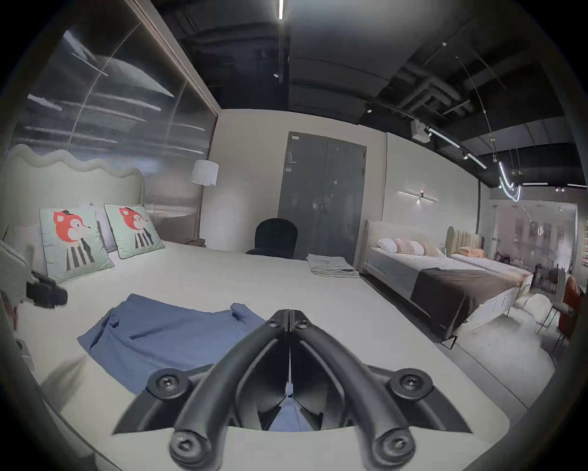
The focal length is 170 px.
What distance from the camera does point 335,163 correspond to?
2.795 m

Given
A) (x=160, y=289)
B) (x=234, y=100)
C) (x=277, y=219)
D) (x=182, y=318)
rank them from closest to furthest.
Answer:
(x=182, y=318) < (x=160, y=289) < (x=277, y=219) < (x=234, y=100)

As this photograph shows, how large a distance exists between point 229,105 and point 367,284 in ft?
11.835

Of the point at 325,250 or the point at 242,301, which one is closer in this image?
the point at 242,301

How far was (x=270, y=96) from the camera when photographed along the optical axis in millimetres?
2552

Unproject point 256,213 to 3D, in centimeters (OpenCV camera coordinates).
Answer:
(-62.2, -37.5, 279.6)

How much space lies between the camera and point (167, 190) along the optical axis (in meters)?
1.744

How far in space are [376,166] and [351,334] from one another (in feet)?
10.368

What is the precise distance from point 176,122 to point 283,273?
2.250 metres

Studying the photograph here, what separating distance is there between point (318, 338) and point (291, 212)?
2.810 meters

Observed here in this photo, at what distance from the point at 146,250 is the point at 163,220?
3.660 feet

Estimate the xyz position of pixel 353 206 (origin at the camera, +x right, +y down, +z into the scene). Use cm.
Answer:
(103.5, -51.8, 290.6)

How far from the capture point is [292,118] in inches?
103.93

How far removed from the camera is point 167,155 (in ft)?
5.231

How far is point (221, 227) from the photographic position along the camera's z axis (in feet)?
9.034

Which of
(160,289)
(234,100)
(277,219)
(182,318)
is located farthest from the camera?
(234,100)

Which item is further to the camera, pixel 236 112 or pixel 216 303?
pixel 236 112

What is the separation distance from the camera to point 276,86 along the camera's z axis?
8.264 ft

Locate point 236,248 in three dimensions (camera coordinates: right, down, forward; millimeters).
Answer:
(-962, 207, 2821)

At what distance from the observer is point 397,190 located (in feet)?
9.420

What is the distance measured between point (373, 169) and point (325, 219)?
1.332m

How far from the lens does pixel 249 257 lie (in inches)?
48.70

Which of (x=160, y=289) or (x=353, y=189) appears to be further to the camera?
(x=353, y=189)
